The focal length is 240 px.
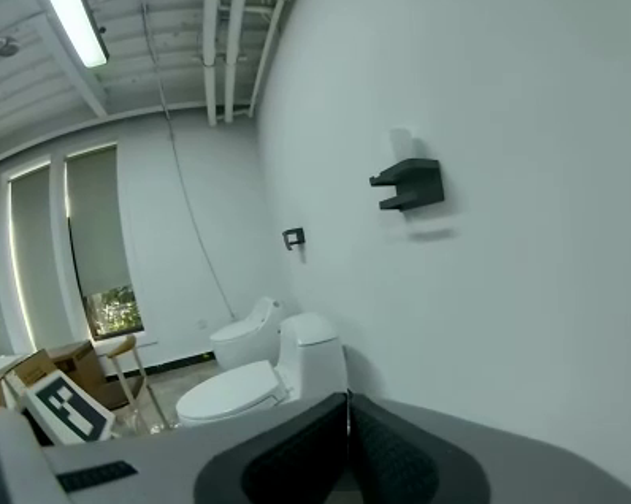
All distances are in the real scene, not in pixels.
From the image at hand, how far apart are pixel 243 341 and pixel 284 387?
95.3 cm

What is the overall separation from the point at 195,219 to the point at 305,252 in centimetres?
155.6

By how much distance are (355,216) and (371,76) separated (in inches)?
19.00

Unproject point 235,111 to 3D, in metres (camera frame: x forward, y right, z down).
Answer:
(2.509, -0.907, -1.556)

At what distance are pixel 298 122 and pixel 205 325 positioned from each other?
2207 millimetres

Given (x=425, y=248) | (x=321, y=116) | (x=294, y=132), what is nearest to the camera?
(x=425, y=248)

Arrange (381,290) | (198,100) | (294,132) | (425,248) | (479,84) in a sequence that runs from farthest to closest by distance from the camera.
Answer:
1. (198,100)
2. (294,132)
3. (381,290)
4. (425,248)
5. (479,84)

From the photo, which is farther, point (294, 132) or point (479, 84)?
point (294, 132)

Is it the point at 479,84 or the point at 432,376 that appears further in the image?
the point at 432,376

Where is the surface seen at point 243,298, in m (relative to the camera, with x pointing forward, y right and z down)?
(2.589, -0.800, 0.500)

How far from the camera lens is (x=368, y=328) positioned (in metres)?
0.95

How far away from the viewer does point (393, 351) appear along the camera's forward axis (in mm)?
793

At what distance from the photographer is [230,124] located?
8.676ft

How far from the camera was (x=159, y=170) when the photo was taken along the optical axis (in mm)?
2446

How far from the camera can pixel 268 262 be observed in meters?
2.67

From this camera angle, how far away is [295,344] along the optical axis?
90.4 centimetres

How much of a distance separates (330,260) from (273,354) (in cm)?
104.0

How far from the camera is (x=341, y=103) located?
86.1cm

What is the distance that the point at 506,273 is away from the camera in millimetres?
374

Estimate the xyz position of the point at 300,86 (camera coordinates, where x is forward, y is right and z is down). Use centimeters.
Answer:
(122.8, -10.4, -91.7)

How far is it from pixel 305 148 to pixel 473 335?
47.90 inches

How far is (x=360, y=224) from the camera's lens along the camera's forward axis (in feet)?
2.90

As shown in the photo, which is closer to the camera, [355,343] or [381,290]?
[381,290]
